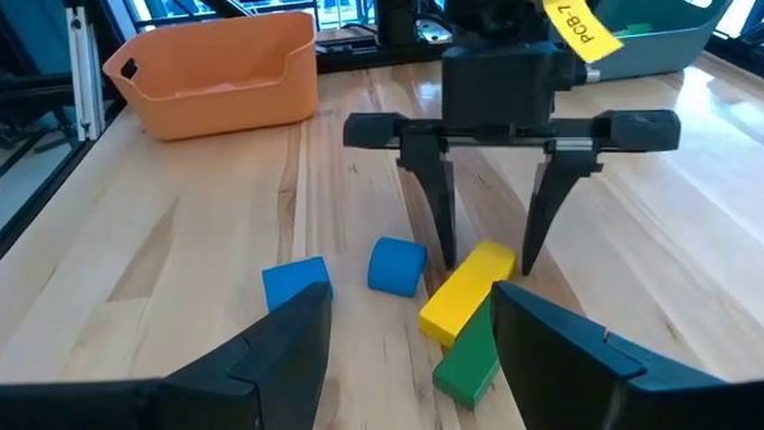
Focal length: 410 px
(1) vector from the fingertips to the yellow bar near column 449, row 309, camera axes (x right, y down, z forward), in inches?
Solution: (1.2, 1.1, 4.7)
